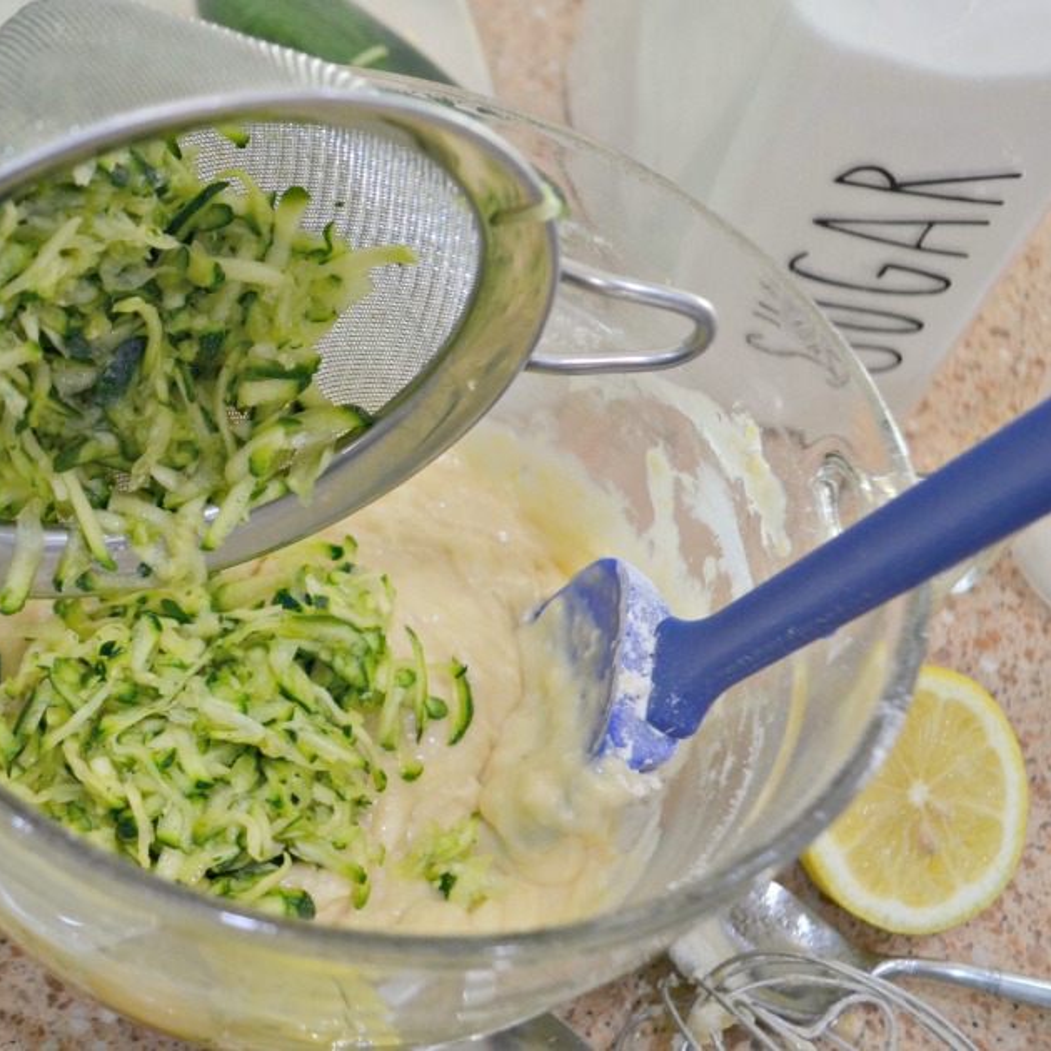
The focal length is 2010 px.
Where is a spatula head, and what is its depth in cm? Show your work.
Pixel: (601, 658)
Edges: (581, 569), (633, 768)
Span in the image = sqrt((633 - 581)**2 + (768 - 569)**2) = 206 px
Real span ~ 4.9 cm
Distance from the camera = focal length * real span / span in the image = 2010 * 4.9 / 206 = 47.8 cm
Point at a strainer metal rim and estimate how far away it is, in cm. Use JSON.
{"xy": [134, 130], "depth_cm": 36.9}
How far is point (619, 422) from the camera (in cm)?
53.7
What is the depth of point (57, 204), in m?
0.422
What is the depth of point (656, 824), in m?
0.485
